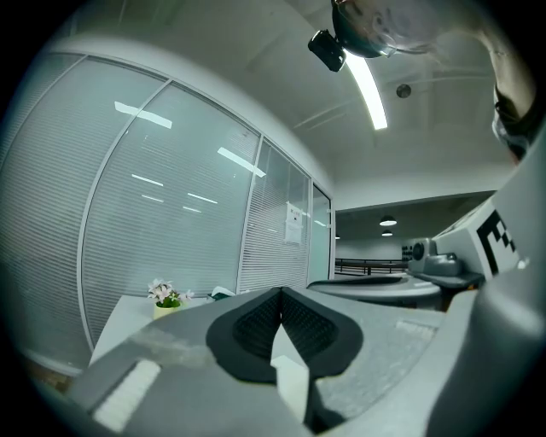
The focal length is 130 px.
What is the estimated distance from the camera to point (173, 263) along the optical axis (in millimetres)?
636

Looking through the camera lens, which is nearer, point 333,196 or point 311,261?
point 311,261

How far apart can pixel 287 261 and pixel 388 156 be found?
8.836 ft

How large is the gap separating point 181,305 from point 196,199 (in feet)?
2.058

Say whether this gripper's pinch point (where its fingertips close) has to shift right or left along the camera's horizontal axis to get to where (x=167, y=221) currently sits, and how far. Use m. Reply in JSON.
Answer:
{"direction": "left", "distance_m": 0.642}

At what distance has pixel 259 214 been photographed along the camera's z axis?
114.6 cm

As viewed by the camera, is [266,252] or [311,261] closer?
[266,252]

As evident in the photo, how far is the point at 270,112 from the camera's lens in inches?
53.65

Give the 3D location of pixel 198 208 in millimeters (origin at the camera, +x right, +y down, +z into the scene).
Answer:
(-506, -88, 777)

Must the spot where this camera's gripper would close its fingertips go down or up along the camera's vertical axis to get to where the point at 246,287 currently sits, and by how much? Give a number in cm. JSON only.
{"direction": "down", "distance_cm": 48.2}

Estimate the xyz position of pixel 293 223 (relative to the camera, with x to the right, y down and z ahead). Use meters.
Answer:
(0.222, 0.014, 1.493)

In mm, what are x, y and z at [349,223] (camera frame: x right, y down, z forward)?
(2935, 46, 4677)

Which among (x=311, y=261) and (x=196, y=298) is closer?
(x=196, y=298)

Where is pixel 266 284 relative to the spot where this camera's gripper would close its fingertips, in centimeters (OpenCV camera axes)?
(-8.5, 52.8, 101.4)

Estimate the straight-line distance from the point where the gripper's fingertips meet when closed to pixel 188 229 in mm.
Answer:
824

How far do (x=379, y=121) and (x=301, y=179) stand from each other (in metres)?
1.312

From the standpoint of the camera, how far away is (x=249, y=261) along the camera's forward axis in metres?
1.024

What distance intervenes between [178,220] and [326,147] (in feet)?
9.392

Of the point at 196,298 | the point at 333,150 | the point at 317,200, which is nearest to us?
the point at 196,298

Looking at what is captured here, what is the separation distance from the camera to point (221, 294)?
66.0 cm

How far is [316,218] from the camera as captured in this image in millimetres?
1982

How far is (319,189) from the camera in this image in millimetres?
2168

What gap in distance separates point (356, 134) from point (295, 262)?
2.561m

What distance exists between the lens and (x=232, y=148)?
38.79 inches

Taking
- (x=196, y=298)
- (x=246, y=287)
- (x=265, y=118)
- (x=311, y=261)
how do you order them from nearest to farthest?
(x=196, y=298), (x=246, y=287), (x=265, y=118), (x=311, y=261)

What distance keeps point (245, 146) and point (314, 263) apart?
1746mm

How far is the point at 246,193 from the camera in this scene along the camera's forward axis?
1067mm
